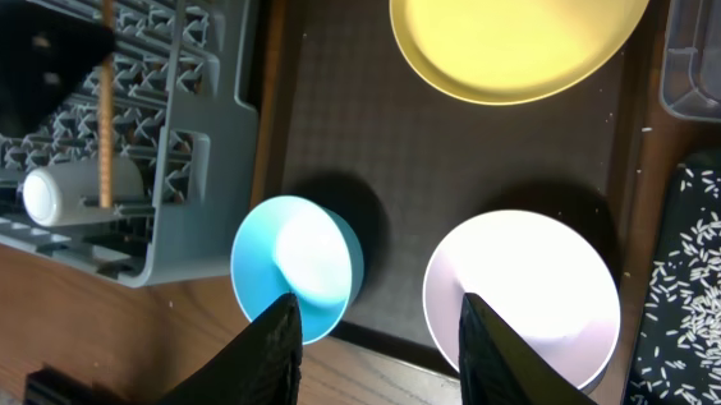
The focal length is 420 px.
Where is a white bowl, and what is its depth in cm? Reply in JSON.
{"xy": [513, 257], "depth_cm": 29.5}
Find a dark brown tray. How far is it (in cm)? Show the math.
Pixel: (410, 159)
Edge pixels: (260, 134), (630, 194)
Size in pixels = √((630 − 260)² + (194 − 134)²) = 375 px
Physical size ≈ 31.9 cm
Distance from the camera = focal length × physical size / size in pixels = 420 × 31.9 / 375 = 35.7 cm
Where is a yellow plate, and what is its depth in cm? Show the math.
Pixel: (513, 18)
Edge pixels: (393, 26), (634, 26)
Size in pixels = 634 − 393 = 241 px
Physical size ≈ 17.1 cm
Distance from the camera = focal length × physical size / size in pixels = 420 × 17.1 / 241 = 29.8 cm
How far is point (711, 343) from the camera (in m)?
0.26
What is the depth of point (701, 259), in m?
0.26
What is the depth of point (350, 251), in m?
0.32
